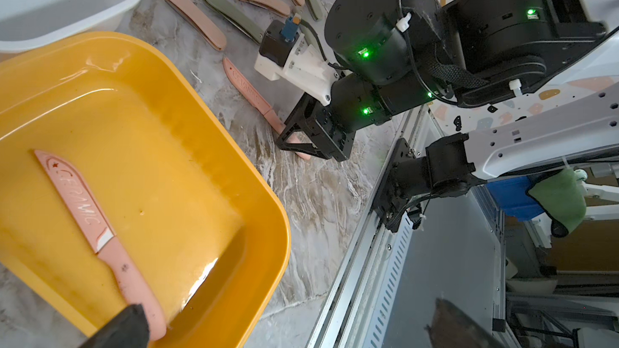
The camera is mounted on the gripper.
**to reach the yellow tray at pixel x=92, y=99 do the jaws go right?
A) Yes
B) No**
B) No

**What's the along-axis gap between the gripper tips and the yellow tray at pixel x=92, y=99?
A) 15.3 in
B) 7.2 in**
B) 7.2 in

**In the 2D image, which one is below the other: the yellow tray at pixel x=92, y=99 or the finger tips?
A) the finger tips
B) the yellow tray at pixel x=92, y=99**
A) the finger tips

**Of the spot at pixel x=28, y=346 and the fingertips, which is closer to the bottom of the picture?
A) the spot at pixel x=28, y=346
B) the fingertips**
A) the spot at pixel x=28, y=346

